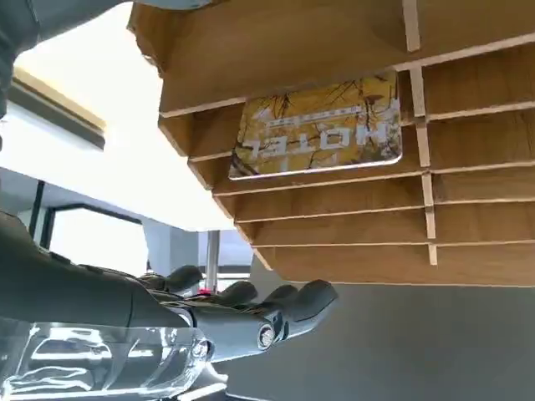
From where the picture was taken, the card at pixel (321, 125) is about 0.113 meters away.
